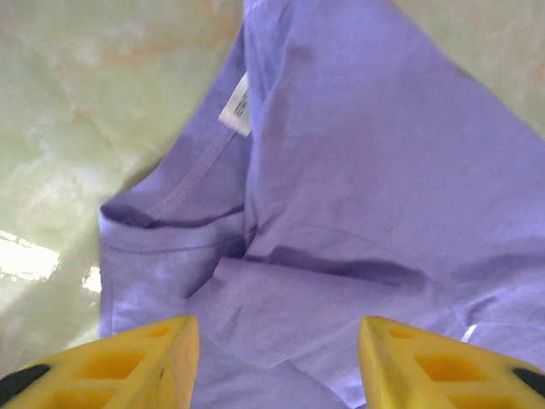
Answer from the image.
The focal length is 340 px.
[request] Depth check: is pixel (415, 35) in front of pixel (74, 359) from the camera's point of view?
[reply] no
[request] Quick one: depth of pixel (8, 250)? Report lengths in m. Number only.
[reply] 0.14
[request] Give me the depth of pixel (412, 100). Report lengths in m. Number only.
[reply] 0.19
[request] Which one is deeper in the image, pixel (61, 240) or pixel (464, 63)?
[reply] pixel (464, 63)
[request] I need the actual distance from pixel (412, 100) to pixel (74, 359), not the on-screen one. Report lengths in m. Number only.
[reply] 0.20
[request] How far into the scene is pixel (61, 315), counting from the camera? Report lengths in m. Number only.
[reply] 0.15
